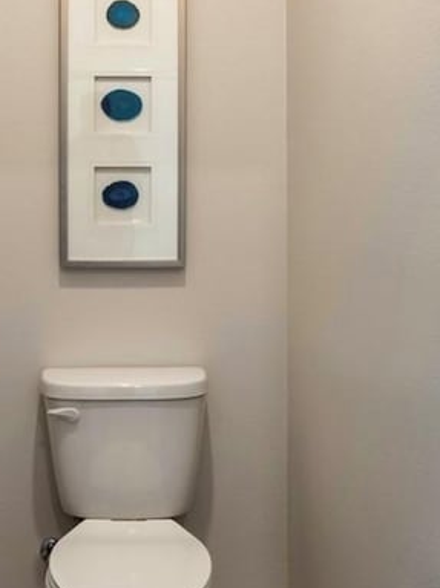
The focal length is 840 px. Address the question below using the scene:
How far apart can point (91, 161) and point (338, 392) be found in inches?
34.3

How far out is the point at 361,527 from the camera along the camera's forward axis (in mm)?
1745

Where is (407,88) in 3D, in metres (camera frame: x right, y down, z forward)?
(0.31, -0.34, 1.40)

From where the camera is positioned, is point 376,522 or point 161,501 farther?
point 161,501

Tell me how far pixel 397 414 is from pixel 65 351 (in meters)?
1.04

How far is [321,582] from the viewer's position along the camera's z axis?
2.07m

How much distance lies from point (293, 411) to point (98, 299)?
590 millimetres

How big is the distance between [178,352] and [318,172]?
0.65 metres

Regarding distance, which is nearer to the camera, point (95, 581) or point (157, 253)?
point (95, 581)

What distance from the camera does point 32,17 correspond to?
2139 millimetres

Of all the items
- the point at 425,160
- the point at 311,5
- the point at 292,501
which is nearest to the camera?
the point at 425,160

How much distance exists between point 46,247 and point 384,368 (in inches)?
40.6

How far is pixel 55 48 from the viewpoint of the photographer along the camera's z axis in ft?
7.09

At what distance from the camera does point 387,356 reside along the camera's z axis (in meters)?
1.55

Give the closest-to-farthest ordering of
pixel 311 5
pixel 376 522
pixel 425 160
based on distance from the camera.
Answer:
pixel 425 160, pixel 376 522, pixel 311 5

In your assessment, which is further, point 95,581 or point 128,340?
point 128,340

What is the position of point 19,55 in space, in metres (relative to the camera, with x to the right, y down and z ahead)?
(-0.54, -0.64, 2.15)

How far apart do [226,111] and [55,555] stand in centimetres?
118

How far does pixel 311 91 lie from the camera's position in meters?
2.00

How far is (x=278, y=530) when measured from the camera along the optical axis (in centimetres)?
243

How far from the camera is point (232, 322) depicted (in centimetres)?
233

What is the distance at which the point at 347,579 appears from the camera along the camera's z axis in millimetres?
1857

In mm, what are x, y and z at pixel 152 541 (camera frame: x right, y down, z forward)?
(-163, 567, 2048)
